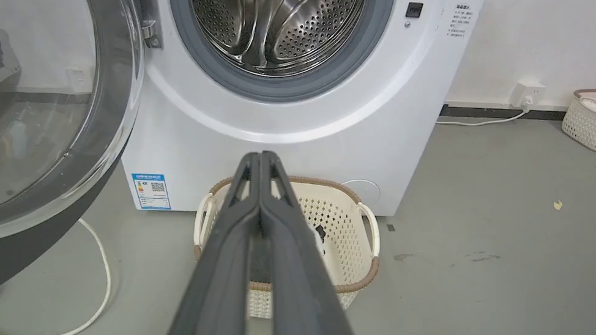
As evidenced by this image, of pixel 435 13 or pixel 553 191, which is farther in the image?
pixel 553 191

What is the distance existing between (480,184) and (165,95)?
890 mm

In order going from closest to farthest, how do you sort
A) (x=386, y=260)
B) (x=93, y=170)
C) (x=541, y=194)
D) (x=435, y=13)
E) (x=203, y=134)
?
(x=93, y=170) → (x=435, y=13) → (x=203, y=134) → (x=386, y=260) → (x=541, y=194)

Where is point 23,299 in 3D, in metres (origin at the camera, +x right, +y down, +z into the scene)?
(-0.516, 0.252, 0.518)

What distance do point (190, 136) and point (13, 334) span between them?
1.511 feet

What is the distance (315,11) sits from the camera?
784mm

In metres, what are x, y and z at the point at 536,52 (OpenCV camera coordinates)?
(0.848, -0.408, 1.086)

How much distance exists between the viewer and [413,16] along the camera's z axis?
46.6cm

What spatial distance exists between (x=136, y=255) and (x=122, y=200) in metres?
0.18

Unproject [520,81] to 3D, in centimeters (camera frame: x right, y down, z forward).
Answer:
(83.3, -32.3, 115.7)

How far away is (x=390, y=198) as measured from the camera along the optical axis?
70.6 cm

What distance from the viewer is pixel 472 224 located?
0.80 m

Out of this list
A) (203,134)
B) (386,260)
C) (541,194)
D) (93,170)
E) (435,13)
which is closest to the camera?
(93,170)

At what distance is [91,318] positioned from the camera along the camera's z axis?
50.8 centimetres

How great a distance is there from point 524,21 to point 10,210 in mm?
1375

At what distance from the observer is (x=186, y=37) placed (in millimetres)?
453

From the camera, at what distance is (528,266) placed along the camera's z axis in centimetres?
71.6

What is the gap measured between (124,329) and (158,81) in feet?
1.43

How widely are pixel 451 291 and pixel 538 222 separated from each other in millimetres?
375

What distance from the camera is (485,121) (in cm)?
121.2

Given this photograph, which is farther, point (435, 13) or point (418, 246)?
point (418, 246)

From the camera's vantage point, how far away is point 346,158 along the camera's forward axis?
24.19 inches

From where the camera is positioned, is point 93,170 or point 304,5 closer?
point 93,170
